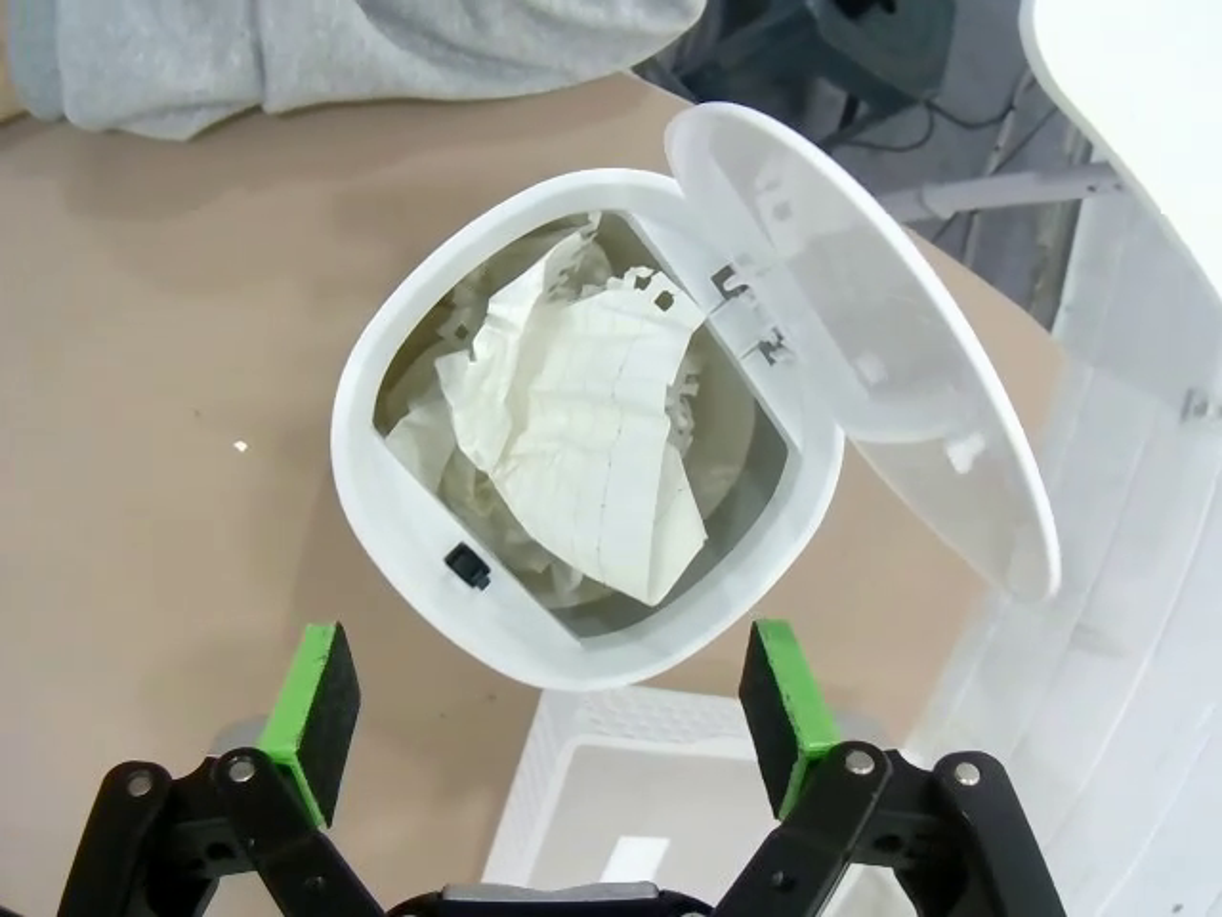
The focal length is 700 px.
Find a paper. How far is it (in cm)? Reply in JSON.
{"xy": [558, 396], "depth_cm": 16.8}
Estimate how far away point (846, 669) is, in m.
0.40
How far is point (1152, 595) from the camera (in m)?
1.07
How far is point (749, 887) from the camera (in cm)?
7.6
